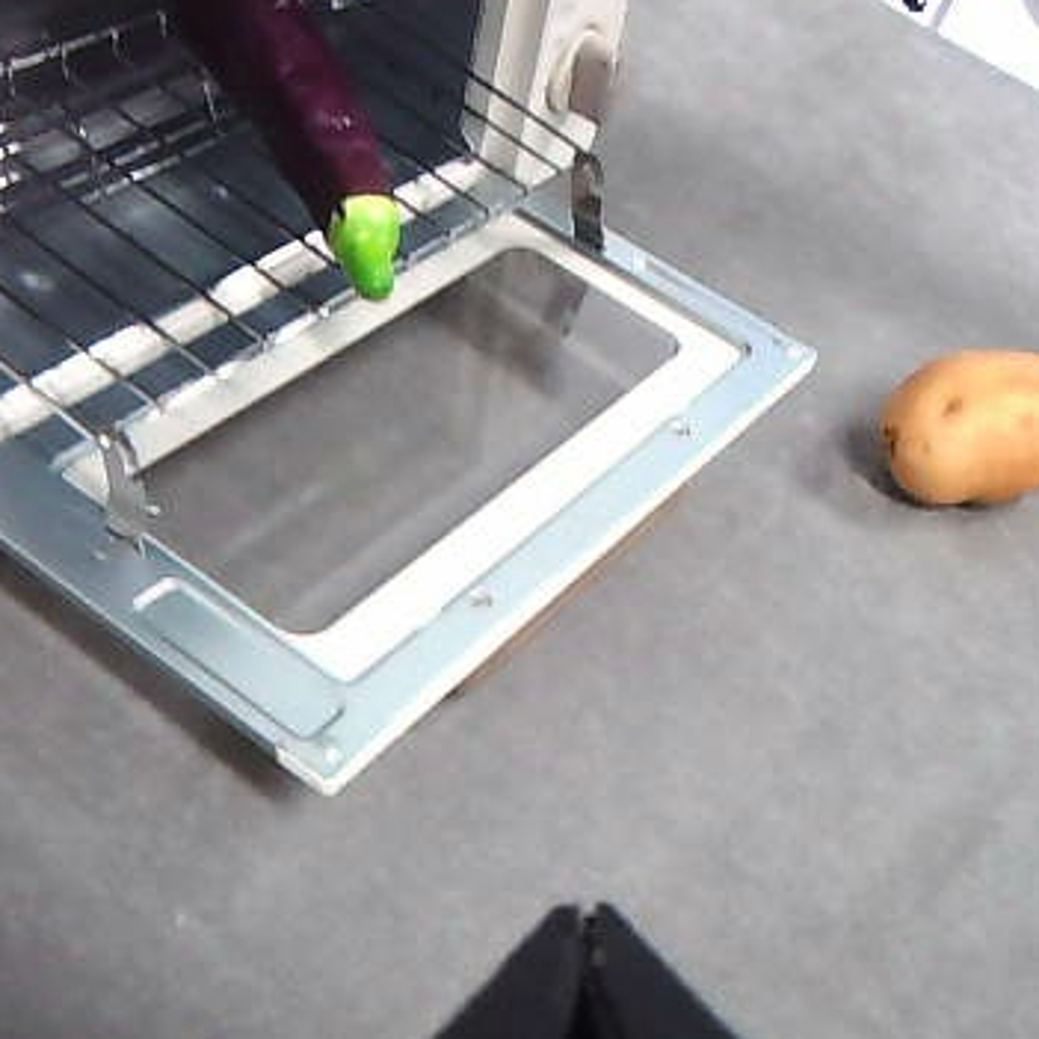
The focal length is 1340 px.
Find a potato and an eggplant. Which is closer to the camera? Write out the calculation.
Potato: pixel (984, 427), depth ≈ 53.9 cm
Eggplant: pixel (253, 28), depth ≈ 44.4 cm
Depths: 44.4 < 53.9
Answer: eggplant
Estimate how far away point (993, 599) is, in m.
0.548
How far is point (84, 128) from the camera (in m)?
0.541
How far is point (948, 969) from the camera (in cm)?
43.6
